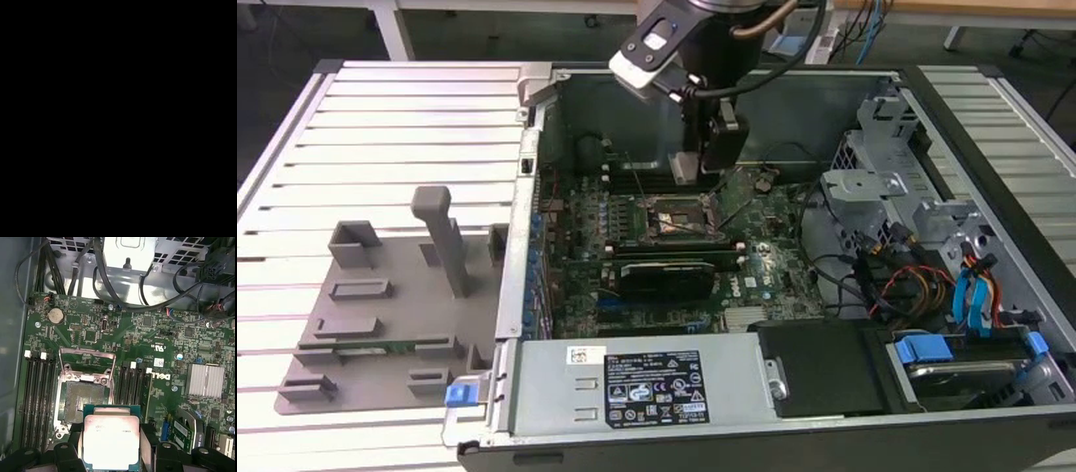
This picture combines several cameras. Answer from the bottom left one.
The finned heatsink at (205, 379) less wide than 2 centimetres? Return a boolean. false
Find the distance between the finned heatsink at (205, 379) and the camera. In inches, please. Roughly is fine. 10 inches from the camera.
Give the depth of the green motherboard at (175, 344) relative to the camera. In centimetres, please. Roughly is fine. About 27 centimetres.
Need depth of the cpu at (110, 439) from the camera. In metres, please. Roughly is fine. The camera is 0.14 metres from the cpu at (110, 439).
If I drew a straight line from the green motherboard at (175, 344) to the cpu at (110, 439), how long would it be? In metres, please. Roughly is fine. Around 0.17 metres, point to point.
